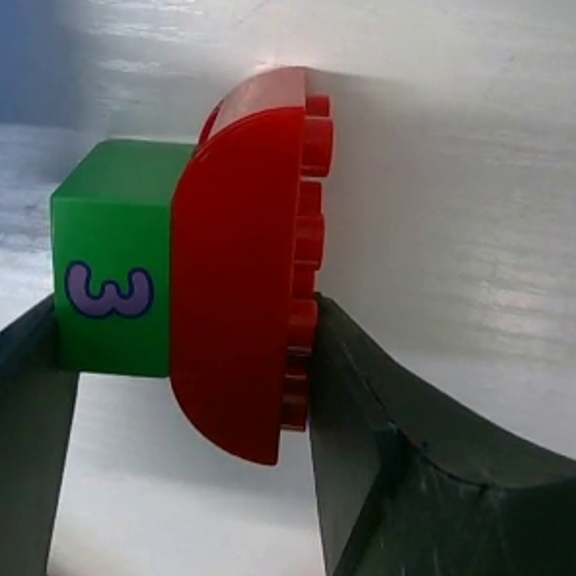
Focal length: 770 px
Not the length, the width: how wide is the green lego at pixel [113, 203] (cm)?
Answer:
1.9 cm
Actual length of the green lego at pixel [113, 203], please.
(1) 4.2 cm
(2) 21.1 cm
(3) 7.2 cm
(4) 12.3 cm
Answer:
1
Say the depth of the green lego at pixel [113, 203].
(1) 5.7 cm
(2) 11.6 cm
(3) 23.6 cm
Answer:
2
